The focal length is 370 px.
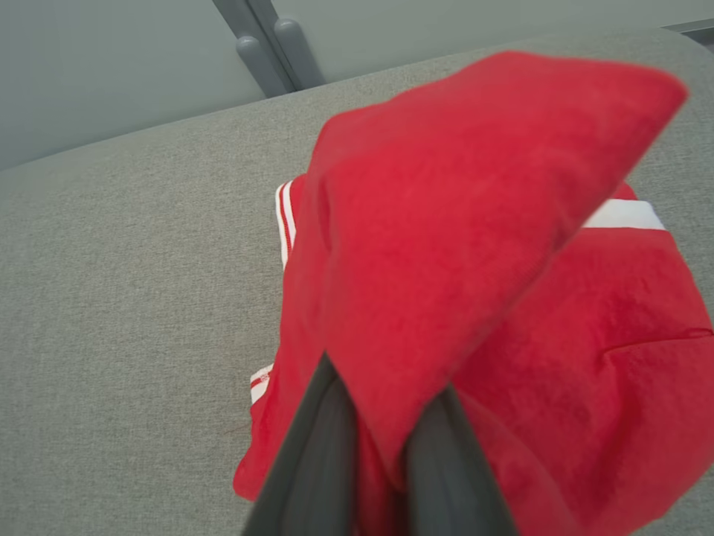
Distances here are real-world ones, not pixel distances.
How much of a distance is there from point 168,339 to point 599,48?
0.37 metres

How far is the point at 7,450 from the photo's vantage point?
26.1 cm

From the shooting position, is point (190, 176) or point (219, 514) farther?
point (190, 176)

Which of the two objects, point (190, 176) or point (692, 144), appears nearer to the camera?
point (692, 144)

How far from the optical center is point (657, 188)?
20.8 centimetres

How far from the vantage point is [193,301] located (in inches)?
10.01

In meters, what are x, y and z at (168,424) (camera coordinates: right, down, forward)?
(-0.121, 0.101, 0.237)

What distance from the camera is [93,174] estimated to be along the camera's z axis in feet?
1.08

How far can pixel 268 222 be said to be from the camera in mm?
258

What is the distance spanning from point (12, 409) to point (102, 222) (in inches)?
6.09

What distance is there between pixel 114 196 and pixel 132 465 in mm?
211

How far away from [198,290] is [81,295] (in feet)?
0.35

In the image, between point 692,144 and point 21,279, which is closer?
point 692,144

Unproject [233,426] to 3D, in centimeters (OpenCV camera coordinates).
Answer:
(-7.5, 9.7, 22.6)

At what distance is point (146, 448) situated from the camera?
237 millimetres

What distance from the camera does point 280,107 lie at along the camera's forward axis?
0.31 m

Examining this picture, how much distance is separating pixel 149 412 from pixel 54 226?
0.642ft

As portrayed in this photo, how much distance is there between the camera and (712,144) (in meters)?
0.21

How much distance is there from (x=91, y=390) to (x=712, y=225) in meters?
0.40

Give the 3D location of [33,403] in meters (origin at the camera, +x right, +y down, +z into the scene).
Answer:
(-0.237, 0.099, 0.266)

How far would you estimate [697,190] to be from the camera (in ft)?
0.66
